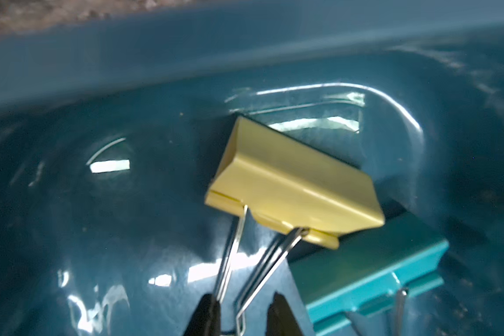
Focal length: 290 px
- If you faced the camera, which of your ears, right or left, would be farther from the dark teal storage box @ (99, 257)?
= left
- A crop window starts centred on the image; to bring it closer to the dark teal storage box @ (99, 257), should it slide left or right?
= left
